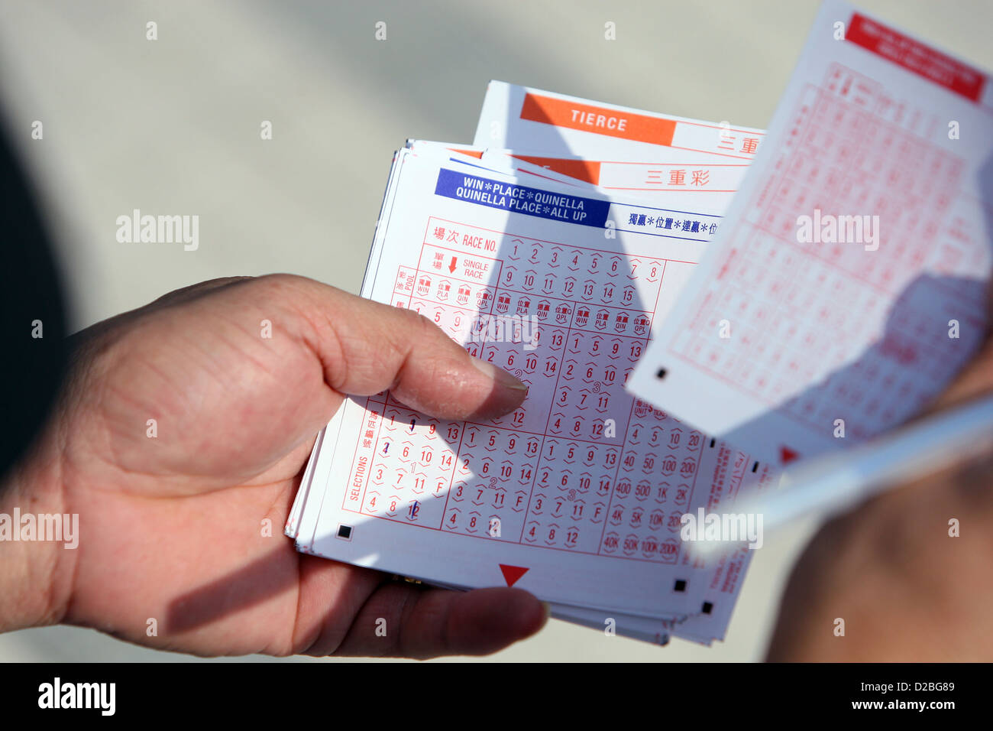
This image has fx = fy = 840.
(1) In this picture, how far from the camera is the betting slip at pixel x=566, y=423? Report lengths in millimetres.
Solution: 184mm
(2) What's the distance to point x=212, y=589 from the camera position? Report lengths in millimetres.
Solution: 180mm
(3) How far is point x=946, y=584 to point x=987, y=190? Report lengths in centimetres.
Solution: 6.6cm
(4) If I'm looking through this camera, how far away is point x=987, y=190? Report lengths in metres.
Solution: 0.143m
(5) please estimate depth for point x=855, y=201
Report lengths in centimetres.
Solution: 14.6cm
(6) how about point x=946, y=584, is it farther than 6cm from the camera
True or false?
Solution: true
